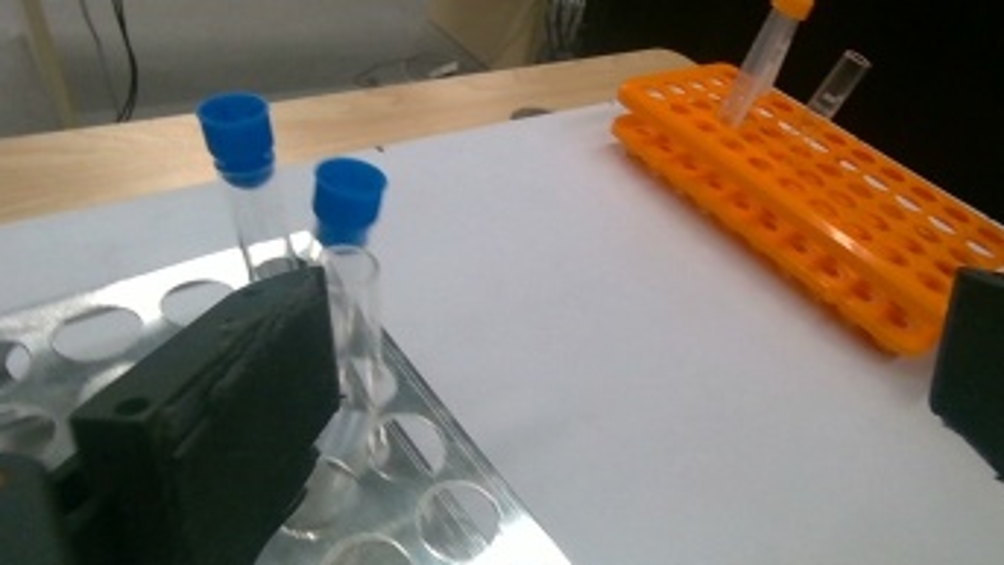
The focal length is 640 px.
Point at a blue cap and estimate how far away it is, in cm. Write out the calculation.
Pixel: (232, 112)
Edges: (230, 93), (244, 186)
Apparent span = √((244 − 230)² + (186 − 93)²) = 94 px
Actual span ≈ 2.2 cm
Depth = focal length × actual span / apparent span = 640 × 2.2 / 94 = 15.0 cm
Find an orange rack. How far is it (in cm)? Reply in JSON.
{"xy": [853, 226], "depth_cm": 34.1}
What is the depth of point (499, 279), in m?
0.315
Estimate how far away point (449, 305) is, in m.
0.294
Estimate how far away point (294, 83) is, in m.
1.696
